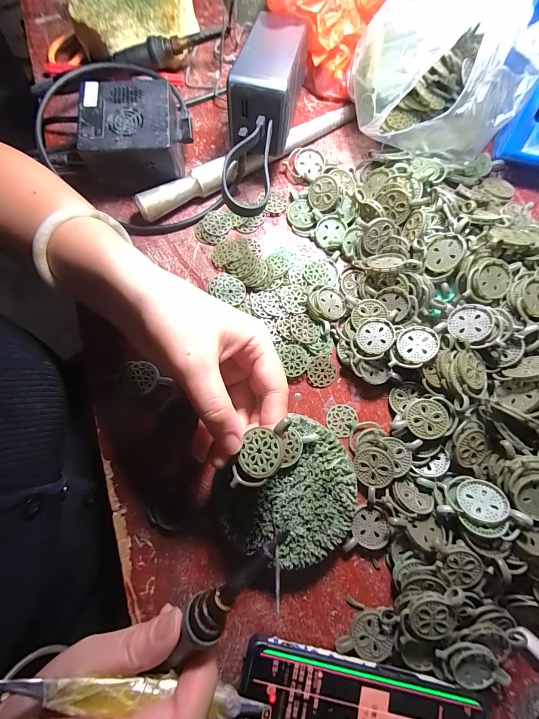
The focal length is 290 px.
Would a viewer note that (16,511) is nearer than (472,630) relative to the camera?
Yes

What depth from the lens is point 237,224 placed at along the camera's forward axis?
276 mm

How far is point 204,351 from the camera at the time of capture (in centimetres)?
16.6

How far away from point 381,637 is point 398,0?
19.29 inches

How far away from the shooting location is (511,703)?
20.1cm

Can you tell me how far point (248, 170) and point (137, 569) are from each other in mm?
351

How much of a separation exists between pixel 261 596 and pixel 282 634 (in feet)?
0.087

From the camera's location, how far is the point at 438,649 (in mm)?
196

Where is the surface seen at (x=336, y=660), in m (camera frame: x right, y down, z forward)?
(0.045, 0.203, 0.199)

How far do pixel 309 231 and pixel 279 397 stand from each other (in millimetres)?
173

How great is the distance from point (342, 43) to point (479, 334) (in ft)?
0.960

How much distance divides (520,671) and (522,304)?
25.8 cm

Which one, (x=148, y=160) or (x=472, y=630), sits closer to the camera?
(x=472, y=630)

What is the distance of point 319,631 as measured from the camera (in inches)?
8.29

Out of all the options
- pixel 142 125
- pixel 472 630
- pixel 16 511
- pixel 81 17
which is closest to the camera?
pixel 16 511

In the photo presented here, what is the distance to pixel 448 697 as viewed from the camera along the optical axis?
7.62 inches

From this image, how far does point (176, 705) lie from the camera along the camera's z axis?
147 mm

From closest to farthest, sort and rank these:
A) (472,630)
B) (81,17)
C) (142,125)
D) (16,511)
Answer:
1. (16,511)
2. (472,630)
3. (142,125)
4. (81,17)

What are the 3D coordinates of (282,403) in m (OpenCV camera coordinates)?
(0.008, 0.028, 0.186)

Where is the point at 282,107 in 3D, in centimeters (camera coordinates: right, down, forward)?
(1.0, -19.1, 22.4)

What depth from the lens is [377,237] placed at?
257 millimetres

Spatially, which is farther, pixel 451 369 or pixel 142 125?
pixel 142 125

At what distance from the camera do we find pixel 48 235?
0.648 feet
